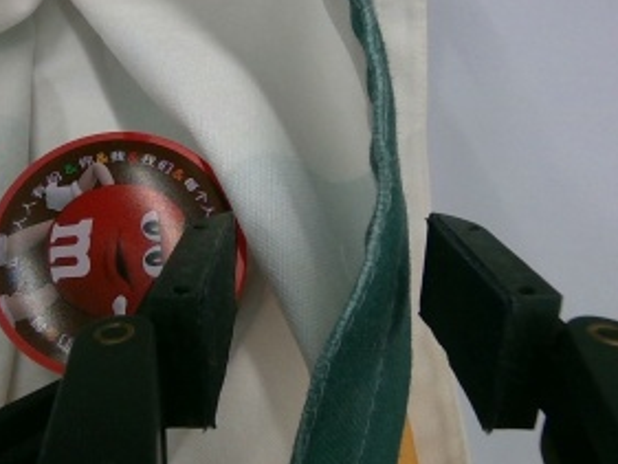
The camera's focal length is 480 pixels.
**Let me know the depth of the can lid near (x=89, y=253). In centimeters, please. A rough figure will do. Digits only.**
11

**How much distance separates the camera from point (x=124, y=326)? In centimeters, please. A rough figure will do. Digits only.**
7

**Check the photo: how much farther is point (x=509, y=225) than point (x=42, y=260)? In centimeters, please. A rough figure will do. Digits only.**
11

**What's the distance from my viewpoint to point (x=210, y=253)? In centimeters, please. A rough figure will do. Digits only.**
8

